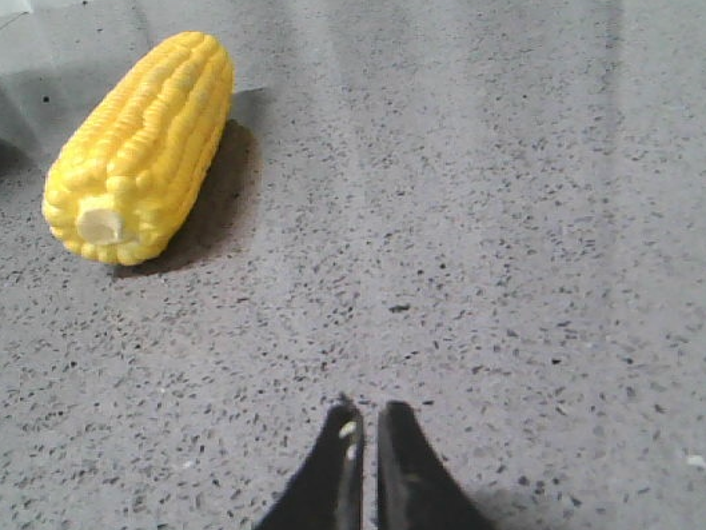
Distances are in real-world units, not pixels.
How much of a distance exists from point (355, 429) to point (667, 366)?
0.315 ft

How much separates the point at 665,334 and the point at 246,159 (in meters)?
0.198

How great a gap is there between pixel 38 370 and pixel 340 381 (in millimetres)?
103

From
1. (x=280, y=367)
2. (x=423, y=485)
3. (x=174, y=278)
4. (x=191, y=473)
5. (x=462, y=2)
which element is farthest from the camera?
(x=462, y=2)

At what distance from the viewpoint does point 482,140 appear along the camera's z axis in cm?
26.9

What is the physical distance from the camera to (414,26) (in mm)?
398

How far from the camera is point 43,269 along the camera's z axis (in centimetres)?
26.3

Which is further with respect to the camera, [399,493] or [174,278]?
[174,278]

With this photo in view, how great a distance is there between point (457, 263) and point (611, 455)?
0.082m

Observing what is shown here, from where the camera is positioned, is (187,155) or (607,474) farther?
(187,155)

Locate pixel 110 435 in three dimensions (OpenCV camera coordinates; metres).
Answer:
(-0.068, 0.048, 0.184)

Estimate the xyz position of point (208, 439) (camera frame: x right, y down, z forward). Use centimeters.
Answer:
(-3.8, 4.7, 17.5)

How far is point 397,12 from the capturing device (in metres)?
0.423

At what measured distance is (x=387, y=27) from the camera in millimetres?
406

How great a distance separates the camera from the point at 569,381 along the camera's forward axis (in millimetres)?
164

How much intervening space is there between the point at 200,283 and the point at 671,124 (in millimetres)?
185

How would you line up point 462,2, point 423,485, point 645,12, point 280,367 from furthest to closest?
point 462,2 > point 645,12 > point 280,367 > point 423,485

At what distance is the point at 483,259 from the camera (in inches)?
8.22

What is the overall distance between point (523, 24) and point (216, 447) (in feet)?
0.951

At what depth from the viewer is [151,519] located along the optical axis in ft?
0.522

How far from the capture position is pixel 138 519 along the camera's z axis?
0.160m

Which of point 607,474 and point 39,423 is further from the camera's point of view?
point 39,423

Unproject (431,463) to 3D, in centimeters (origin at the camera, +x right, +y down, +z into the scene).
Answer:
(1.1, 2.8, 9.2)
